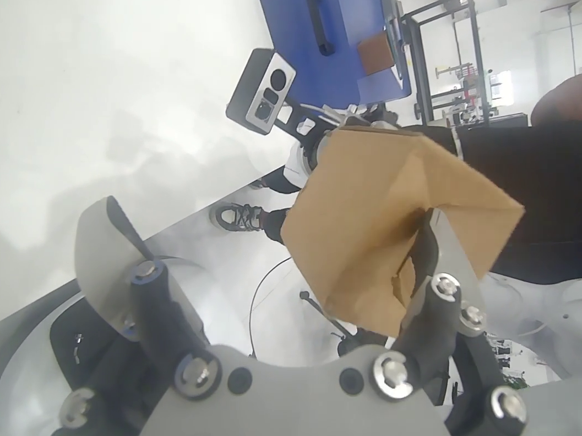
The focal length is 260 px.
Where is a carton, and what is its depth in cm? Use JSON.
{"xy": [375, 218], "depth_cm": 10.4}
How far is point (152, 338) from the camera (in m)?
0.061
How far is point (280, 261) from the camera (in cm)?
158.3
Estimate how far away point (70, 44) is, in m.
0.303
